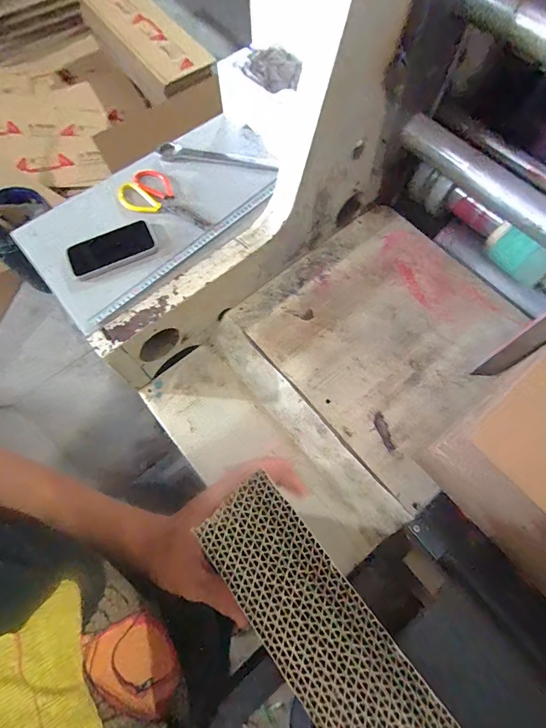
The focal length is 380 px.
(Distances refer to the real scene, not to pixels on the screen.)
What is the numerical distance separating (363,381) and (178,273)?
40.4 centimetres

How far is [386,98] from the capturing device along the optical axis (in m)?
0.627

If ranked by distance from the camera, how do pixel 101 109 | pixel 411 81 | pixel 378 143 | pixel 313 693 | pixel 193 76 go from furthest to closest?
1. pixel 101 109
2. pixel 193 76
3. pixel 378 143
4. pixel 411 81
5. pixel 313 693

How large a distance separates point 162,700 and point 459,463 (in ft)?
1.805

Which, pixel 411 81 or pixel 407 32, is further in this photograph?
pixel 411 81

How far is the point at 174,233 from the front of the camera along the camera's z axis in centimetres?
72.6

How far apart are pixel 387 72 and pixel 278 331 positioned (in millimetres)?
457

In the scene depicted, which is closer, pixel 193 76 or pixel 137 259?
pixel 137 259

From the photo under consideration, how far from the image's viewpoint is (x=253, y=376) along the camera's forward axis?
78.4 centimetres

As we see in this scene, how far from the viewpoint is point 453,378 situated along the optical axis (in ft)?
2.418

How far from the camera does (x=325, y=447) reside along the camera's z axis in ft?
2.345

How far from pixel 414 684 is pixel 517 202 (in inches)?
27.48

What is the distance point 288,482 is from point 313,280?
1.392 feet

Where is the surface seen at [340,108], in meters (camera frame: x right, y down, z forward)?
(0.102, -0.386, 0.576)

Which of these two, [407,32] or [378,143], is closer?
[407,32]

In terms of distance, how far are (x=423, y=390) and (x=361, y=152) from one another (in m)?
0.460

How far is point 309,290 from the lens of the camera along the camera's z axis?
0.815 meters

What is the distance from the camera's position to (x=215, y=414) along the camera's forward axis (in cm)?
78.7

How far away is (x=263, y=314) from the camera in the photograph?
0.796 meters

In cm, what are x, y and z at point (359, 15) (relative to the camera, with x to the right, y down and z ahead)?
(10.7, -43.2, 47.3)

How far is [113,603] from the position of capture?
279mm

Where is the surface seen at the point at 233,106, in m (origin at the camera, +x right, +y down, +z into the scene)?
(-0.082, -0.537, 0.795)

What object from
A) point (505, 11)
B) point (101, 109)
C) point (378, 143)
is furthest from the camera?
point (101, 109)
